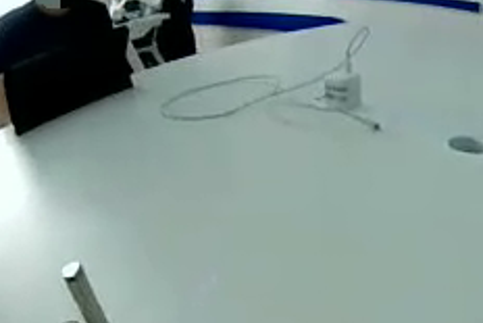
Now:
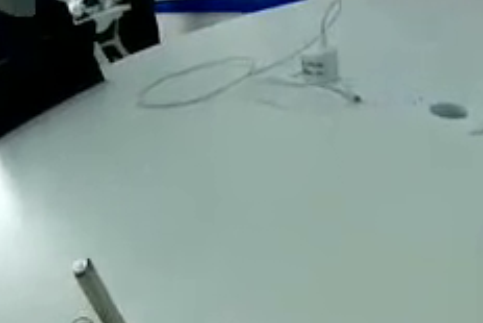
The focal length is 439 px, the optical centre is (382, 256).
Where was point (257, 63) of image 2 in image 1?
[282, 83]
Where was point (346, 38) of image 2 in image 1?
[370, 66]
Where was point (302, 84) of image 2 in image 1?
[324, 108]
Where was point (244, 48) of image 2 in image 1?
[273, 67]
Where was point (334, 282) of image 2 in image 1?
[326, 312]
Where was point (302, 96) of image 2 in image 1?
[323, 120]
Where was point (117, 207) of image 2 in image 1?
[125, 214]
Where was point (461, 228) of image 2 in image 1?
[465, 266]
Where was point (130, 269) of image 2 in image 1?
[127, 278]
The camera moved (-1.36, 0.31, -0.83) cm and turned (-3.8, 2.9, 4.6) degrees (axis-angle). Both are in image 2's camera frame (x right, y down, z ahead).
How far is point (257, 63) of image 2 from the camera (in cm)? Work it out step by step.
In image 1: (282, 83)
Lens distortion: too large to triangulate
Depth ≈ 57.4 cm
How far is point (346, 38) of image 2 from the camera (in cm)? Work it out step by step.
In image 1: (370, 66)
Lens distortion: too large to triangulate
Depth ≈ 66.5 cm
